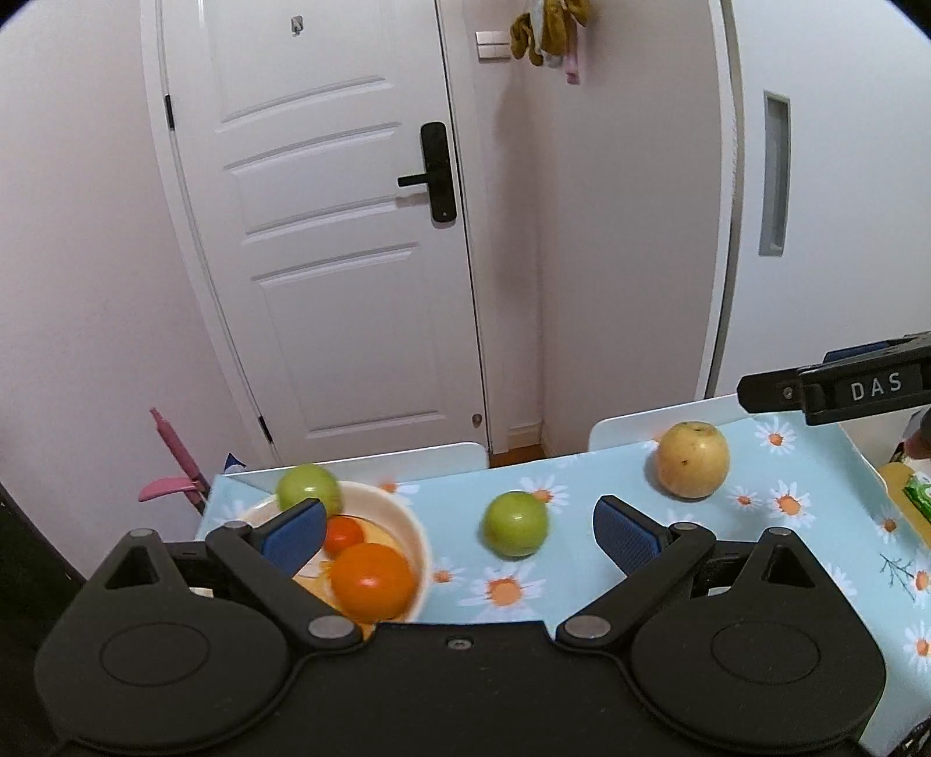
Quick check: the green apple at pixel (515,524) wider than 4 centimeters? yep
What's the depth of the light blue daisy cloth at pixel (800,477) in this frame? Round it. ~35 centimeters
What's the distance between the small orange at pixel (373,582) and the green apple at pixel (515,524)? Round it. ~11 centimeters
